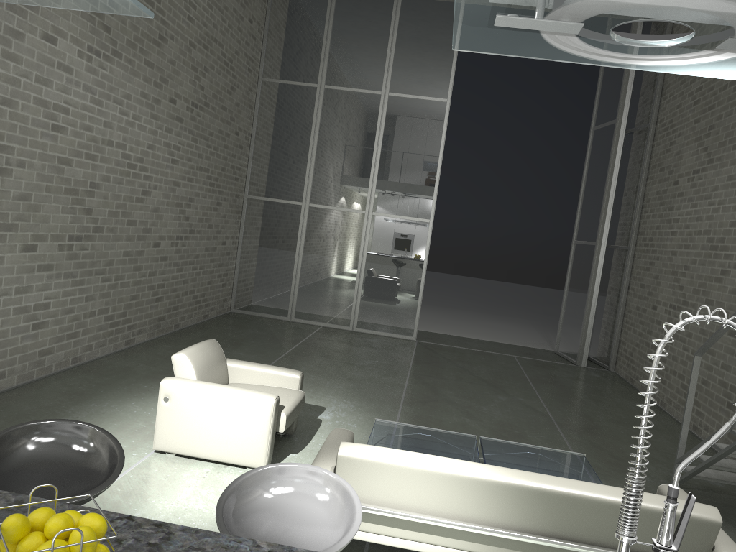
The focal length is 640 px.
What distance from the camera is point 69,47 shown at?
5548 mm

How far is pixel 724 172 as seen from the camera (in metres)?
7.30

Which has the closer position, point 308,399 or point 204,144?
point 308,399

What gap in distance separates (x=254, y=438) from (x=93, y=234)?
3.19 m

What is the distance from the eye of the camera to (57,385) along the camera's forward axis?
18.7 feet

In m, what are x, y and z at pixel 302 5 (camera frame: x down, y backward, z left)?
(-4.49, -10.57, 1.08)

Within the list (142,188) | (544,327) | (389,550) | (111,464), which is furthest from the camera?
(544,327)

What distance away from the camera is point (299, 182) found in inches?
423

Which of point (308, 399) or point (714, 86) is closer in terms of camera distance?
point (308, 399)

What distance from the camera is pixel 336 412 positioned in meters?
6.04

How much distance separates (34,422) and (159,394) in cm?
219

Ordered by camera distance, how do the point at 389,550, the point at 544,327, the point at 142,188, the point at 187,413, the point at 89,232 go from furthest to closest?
the point at 544,327
the point at 142,188
the point at 89,232
the point at 187,413
the point at 389,550

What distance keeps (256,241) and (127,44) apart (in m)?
4.79

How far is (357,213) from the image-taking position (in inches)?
420

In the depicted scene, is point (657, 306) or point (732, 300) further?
point (657, 306)

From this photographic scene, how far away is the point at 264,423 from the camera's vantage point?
4338 mm

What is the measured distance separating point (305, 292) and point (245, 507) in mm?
8821

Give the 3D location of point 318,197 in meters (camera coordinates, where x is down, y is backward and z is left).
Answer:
(-1.32, -10.73, 0.83)

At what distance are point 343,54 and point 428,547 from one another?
351 inches

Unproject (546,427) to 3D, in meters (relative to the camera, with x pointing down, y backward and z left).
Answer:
(1.55, -6.52, -1.83)

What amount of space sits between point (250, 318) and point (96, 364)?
13.8 feet

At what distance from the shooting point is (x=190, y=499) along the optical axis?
3853 mm

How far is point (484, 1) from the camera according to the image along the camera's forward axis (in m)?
0.71
